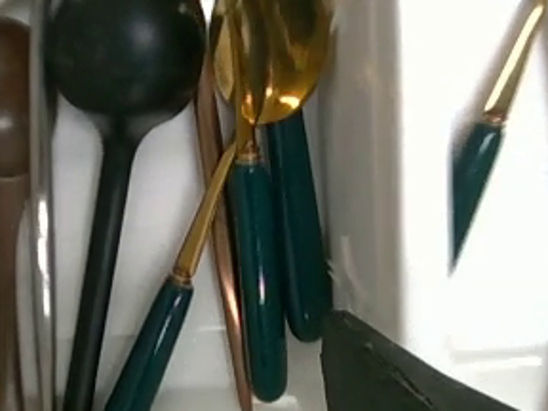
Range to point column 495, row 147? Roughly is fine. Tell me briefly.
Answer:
Estimated at 247 millimeters.
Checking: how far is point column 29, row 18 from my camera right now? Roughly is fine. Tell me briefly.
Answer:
About 214 millimeters from the camera.
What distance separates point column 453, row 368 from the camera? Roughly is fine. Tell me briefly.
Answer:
268 millimeters, roughly.
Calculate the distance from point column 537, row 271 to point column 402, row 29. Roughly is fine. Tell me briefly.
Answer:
It comes to 139 millimeters.
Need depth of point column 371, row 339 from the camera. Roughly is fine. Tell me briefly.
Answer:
The camera is 126 millimeters from point column 371, row 339.
